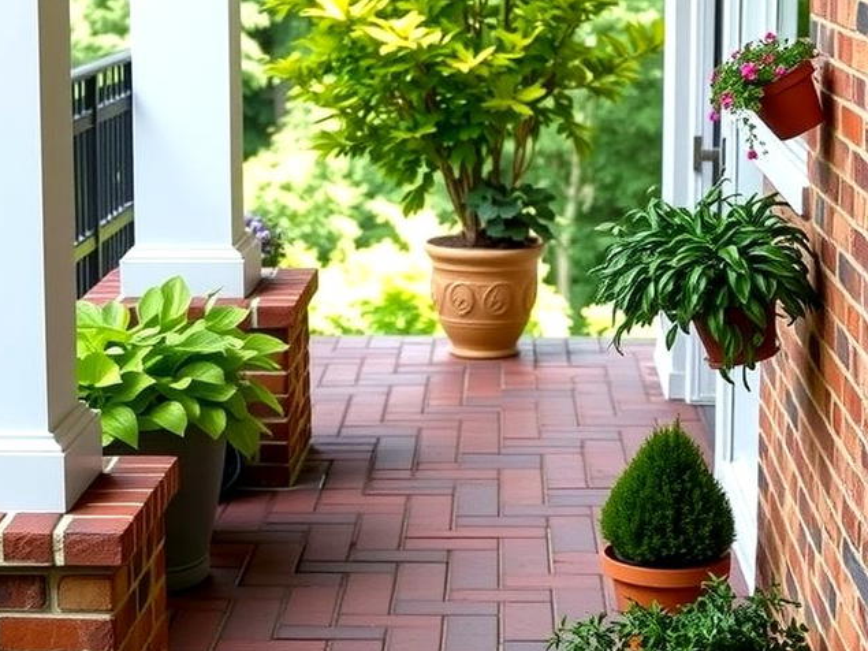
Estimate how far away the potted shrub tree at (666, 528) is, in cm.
418.0
